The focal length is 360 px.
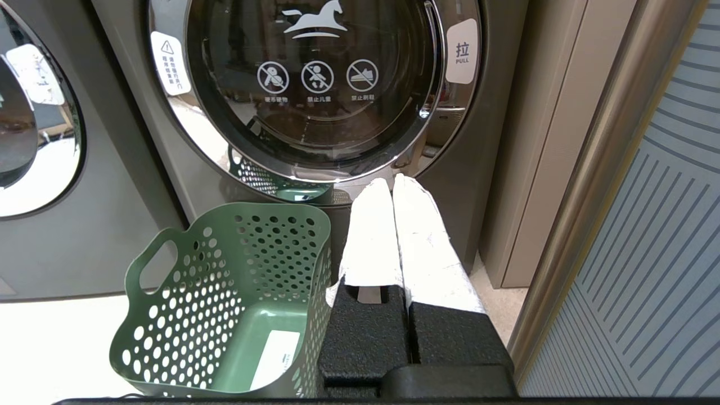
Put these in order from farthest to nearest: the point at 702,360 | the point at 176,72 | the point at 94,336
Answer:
the point at 94,336
the point at 176,72
the point at 702,360

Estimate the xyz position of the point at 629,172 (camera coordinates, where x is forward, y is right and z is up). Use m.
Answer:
(0.292, 0.215, 0.024)

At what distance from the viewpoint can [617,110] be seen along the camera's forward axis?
0.269 m

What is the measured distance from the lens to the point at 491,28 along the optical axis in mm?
571

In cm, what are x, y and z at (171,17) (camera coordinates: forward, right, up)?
(54.7, -28.1, 27.6)

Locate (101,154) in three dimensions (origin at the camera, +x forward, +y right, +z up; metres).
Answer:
(0.721, -0.506, 0.096)

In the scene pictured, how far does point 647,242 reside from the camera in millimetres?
283

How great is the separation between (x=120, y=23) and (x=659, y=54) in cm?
67.6

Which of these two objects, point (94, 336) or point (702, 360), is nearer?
point (702, 360)

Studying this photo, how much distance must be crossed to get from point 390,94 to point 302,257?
15.77 inches

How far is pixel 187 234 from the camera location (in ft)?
2.260

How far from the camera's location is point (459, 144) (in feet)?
2.263

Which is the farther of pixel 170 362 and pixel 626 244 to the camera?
pixel 170 362

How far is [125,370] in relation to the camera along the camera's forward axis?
52.3cm

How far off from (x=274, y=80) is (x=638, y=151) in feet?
1.676

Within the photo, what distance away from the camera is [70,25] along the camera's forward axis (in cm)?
59.2

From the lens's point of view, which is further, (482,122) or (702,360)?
(482,122)

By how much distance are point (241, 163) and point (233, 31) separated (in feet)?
0.769

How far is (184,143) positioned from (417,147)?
43.1 cm

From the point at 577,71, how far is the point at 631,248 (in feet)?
1.310

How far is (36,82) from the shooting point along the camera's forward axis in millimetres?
623

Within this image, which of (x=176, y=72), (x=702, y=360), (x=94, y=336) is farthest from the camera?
(x=94, y=336)

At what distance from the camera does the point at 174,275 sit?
0.663m
